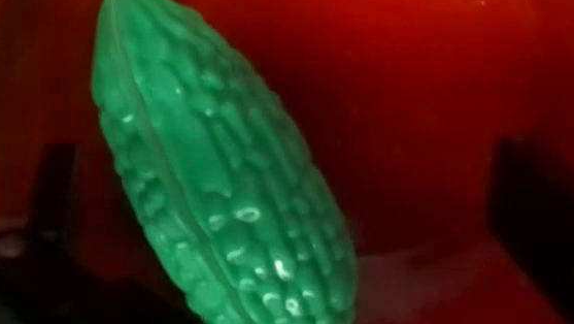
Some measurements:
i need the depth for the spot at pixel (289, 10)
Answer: about 183 millimeters
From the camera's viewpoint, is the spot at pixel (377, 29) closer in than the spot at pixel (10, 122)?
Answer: no
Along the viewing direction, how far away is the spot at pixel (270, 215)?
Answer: about 159 millimeters
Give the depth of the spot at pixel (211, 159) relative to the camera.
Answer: about 155 millimeters
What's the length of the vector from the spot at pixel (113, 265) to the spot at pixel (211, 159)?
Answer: about 41 millimeters
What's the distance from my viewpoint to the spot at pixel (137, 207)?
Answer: about 164 millimeters
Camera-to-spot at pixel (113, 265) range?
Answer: about 177 millimeters
